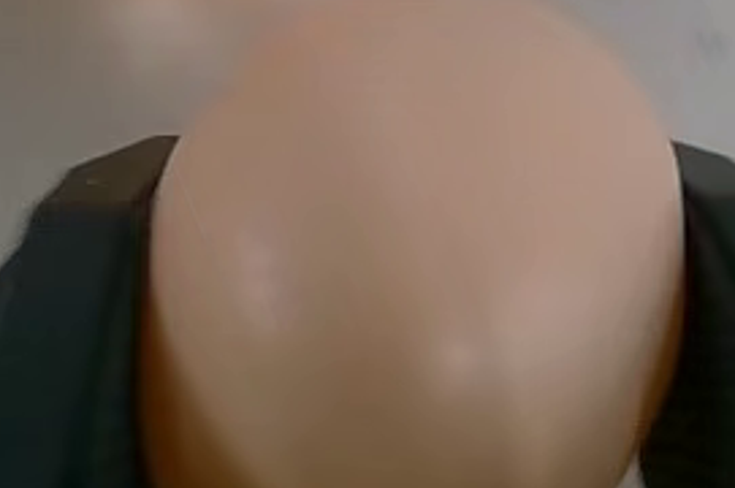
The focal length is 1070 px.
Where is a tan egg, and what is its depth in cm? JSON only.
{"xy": [416, 269], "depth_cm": 6.6}
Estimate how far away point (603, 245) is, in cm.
7.0
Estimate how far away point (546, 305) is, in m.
0.067
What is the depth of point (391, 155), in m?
0.070
